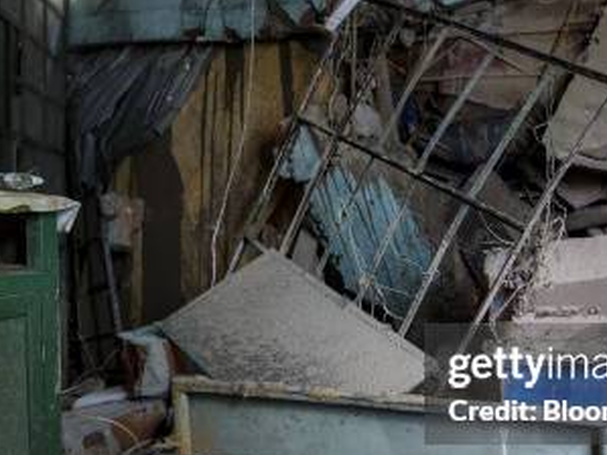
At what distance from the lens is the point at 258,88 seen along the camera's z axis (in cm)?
561

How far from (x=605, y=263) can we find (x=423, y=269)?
1.00 meters

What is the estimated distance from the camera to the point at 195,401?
347 cm

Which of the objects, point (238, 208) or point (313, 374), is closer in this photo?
point (313, 374)

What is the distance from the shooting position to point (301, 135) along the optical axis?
5.05 m

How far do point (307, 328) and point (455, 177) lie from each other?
1.73m

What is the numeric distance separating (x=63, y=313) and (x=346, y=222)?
230 centimetres

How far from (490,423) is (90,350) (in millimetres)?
3647

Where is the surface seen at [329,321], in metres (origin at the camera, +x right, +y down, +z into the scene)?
(0.12, 0.44, 3.84)

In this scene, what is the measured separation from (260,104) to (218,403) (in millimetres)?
2672

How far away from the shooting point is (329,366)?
12.1ft

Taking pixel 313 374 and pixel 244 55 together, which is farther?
pixel 244 55

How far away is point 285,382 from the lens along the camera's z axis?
361cm

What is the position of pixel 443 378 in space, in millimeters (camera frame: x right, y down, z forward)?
(651, 702, 3804)

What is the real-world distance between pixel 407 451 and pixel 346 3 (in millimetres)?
2760

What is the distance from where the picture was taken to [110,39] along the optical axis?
600cm

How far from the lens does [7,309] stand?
3.04 meters

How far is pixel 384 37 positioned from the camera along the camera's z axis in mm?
5198

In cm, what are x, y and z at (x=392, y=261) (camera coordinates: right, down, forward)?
(53, 20, 485)

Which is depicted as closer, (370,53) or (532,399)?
(532,399)

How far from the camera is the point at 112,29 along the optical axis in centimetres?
601

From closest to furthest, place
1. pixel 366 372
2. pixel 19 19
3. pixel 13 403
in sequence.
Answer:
pixel 13 403 < pixel 366 372 < pixel 19 19

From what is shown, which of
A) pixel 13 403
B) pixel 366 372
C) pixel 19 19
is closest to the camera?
pixel 13 403
